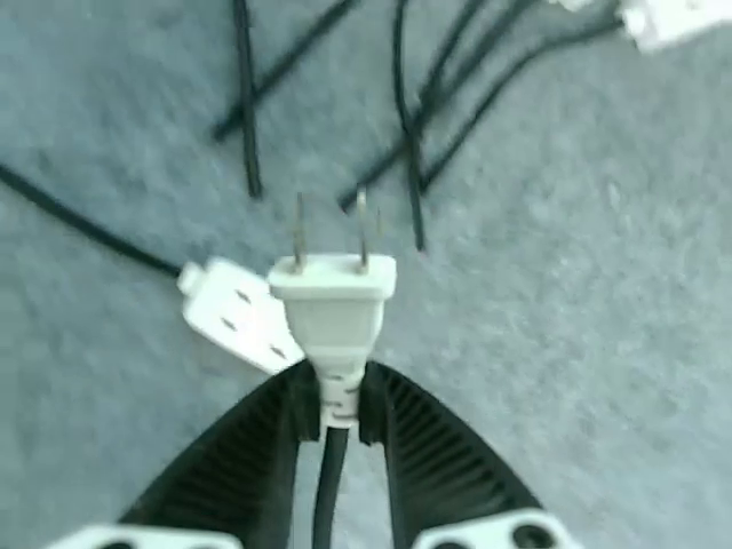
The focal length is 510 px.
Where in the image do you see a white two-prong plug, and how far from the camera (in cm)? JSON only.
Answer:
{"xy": [332, 301], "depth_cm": 10.9}

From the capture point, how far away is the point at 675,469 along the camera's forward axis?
24.7 centimetres

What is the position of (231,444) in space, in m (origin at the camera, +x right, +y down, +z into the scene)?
(-0.027, 0.031, 0.095)

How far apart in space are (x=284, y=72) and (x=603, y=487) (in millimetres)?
236

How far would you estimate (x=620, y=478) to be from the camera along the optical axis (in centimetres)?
24.3

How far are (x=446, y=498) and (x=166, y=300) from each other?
168mm

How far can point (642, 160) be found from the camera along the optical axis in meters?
0.241

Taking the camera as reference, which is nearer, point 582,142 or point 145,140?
point 145,140

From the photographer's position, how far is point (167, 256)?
0.216 metres

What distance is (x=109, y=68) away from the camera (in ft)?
0.687

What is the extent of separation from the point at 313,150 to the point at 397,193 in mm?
40

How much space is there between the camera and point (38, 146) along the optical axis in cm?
20.8

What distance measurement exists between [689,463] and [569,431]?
0.212ft

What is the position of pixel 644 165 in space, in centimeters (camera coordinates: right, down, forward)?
(12.4, -5.1, 24.1)

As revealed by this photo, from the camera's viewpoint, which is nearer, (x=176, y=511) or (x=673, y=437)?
(x=176, y=511)

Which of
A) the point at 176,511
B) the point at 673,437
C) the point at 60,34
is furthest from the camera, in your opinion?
the point at 673,437

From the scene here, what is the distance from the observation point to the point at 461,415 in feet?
0.762

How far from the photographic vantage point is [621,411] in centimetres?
24.2

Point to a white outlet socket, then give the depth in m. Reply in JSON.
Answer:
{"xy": [233, 312], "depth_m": 0.205}
